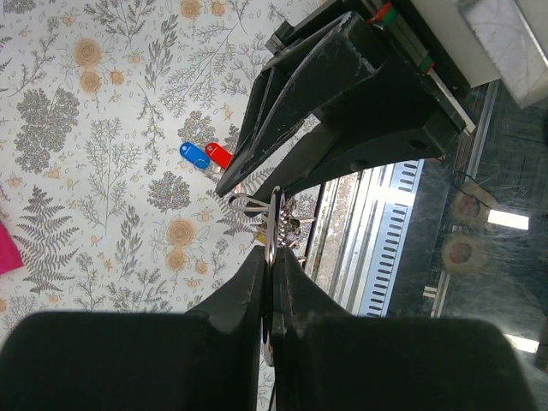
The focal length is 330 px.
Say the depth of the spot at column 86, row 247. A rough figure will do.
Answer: approx. 48 centimetres
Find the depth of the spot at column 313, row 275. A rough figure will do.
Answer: approx. 48 centimetres
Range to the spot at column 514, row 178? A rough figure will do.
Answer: approx. 47 centimetres
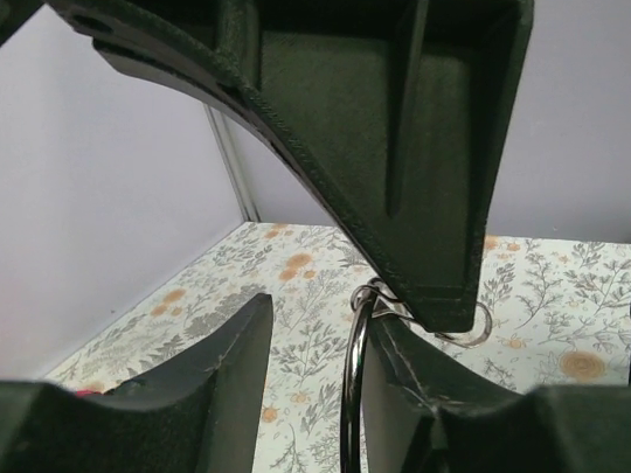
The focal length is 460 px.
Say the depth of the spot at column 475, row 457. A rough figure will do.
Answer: approx. 4 centimetres
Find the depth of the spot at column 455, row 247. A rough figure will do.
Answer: approx. 11 centimetres
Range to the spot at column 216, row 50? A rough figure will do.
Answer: approx. 10 centimetres
